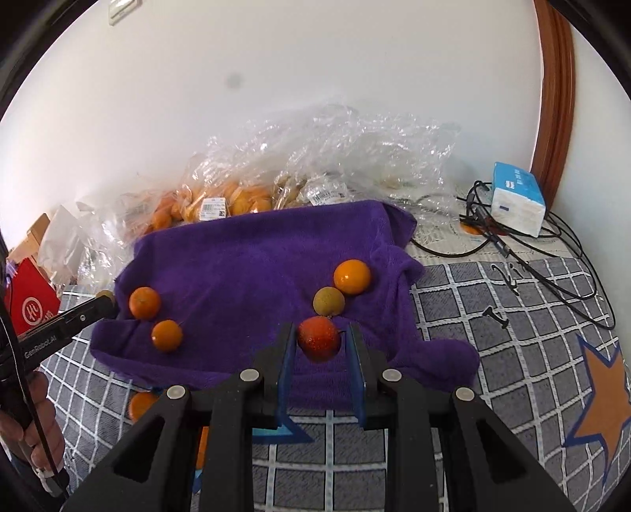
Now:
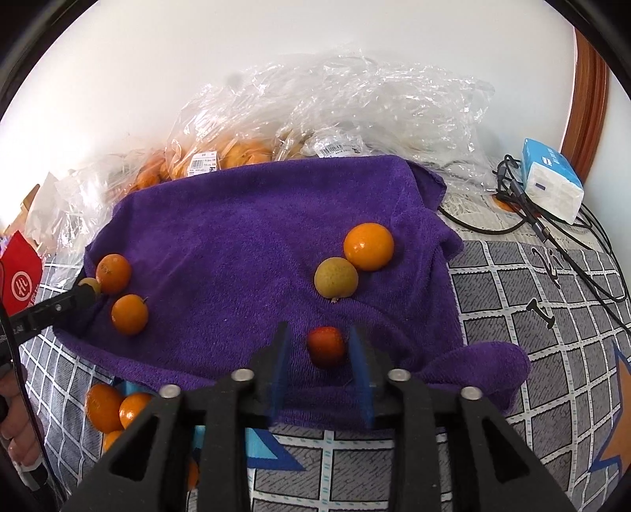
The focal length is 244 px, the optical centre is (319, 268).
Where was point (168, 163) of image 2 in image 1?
[180, 205]
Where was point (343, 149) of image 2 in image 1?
[331, 195]
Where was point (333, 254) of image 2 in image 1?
[326, 284]
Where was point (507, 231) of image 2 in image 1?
[470, 252]
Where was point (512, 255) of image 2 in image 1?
[471, 273]
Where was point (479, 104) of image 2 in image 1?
[447, 141]
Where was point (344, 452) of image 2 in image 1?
[341, 425]
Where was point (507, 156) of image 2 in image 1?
[477, 182]
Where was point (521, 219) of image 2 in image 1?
[486, 239]
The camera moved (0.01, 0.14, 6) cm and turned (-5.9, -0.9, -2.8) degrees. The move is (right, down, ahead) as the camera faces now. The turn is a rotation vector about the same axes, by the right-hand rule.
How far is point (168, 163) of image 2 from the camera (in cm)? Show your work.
Match in image 1: (180, 205)
Lens distortion: too large to triangulate
Depth by eye ≈ 29.3 cm
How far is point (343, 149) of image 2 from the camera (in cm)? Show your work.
Match in image 1: (331, 195)
Lens distortion: too large to triangulate
Depth by eye ≈ 23.3 cm
